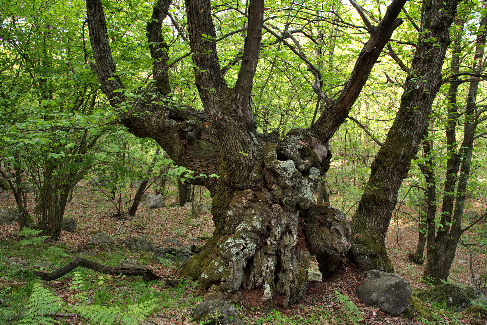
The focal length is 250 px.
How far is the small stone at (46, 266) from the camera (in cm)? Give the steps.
Opposite edges: (35, 264), (56, 268)
Real size ~ 32.2 cm
Size in the image = sqrt((56 - 35)**2 + (268 - 264)**2) = 21 px
Depth = focal length * real size / size in the image = 250 * 32.2 / 21 = 383.3 cm
